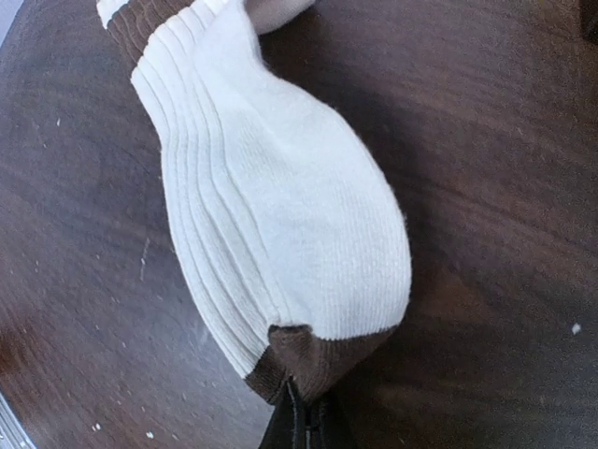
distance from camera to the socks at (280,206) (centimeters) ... 9.1
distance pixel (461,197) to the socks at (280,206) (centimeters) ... 5.3
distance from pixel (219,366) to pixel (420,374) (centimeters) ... 7.1
